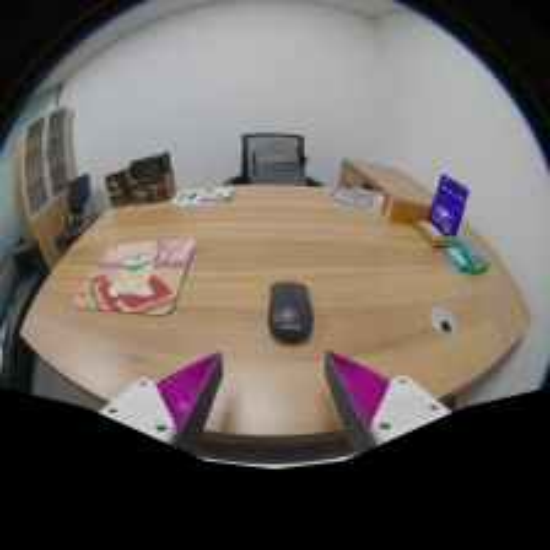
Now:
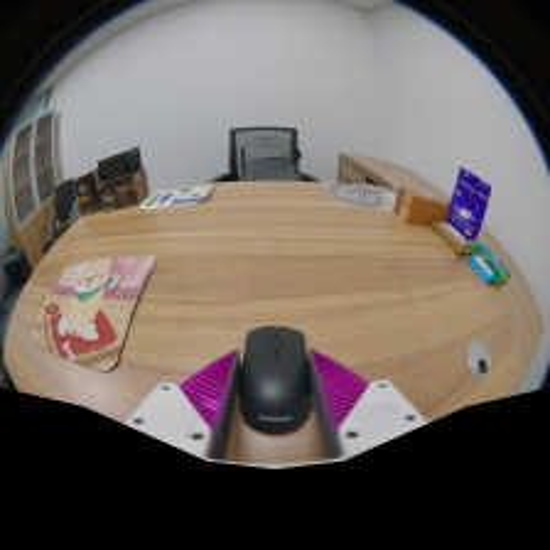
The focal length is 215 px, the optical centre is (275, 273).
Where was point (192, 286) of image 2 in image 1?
[228, 259]
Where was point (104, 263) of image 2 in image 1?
[149, 245]
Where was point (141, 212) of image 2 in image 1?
[173, 207]
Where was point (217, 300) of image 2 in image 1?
[246, 267]
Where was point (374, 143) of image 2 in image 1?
[375, 149]
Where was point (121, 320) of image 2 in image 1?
[174, 280]
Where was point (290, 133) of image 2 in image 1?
[298, 140]
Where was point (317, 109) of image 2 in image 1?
[323, 116]
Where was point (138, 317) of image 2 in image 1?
[188, 278]
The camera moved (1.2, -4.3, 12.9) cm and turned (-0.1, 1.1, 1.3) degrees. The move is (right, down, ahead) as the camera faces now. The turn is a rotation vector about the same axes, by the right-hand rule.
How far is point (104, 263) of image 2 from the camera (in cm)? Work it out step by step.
Same point in image 1: (149, 245)
Lens distortion: too large to triangulate
Estimated depth ≈ 29.6 cm
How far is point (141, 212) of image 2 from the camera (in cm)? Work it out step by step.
Same point in image 1: (173, 207)
Lens distortion: too large to triangulate
Estimated depth ≈ 45.5 cm
